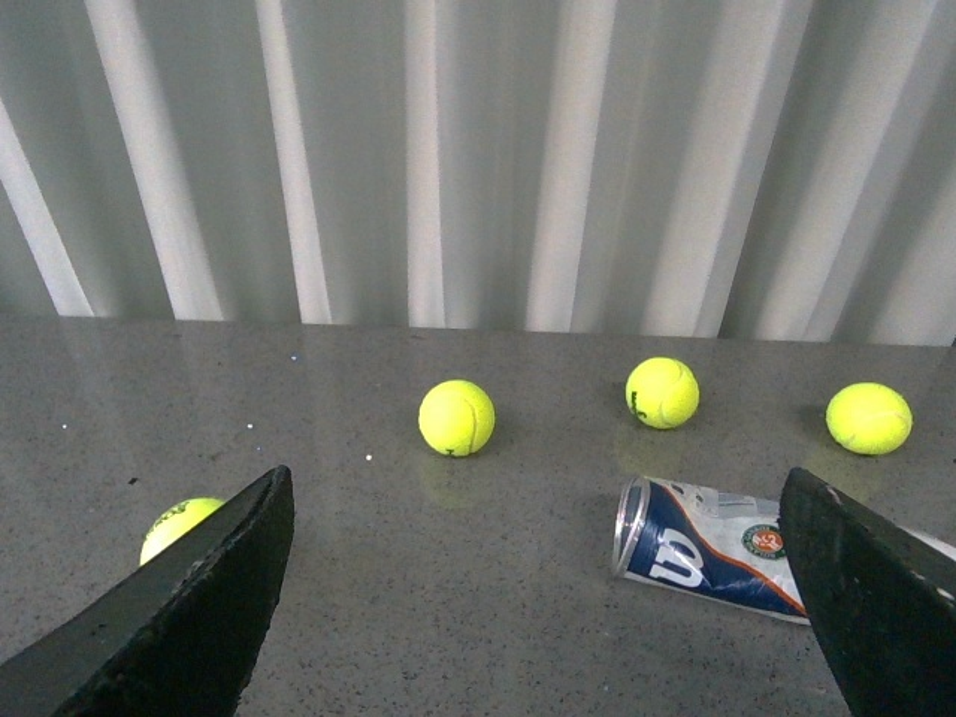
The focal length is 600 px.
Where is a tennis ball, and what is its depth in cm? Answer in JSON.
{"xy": [456, 414], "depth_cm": 50.5}
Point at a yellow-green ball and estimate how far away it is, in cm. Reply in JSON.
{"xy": [662, 392], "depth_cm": 55.6}
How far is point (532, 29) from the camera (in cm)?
57.8
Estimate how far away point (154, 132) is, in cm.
60.9
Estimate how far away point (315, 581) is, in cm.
41.4
